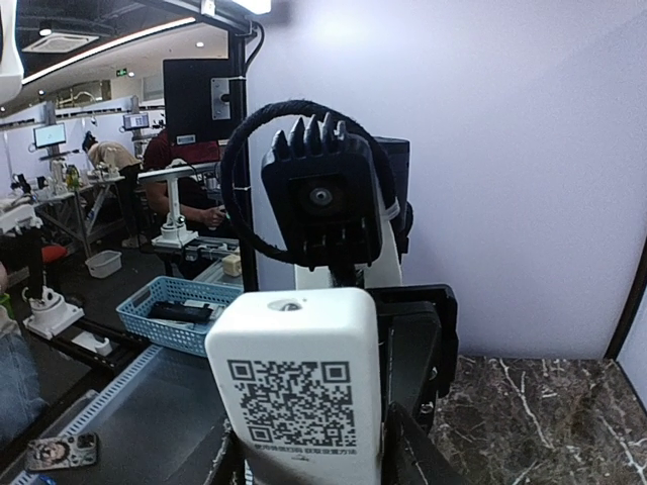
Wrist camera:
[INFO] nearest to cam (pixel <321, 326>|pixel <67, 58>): pixel <321, 326>
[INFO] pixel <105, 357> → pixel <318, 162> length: 845 millimetres
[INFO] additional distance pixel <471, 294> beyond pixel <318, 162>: 628 millimetres
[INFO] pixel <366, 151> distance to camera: 105 millimetres
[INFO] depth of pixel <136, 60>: 3608 millimetres
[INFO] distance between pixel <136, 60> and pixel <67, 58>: 1457 millimetres
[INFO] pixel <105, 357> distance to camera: 709 millimetres
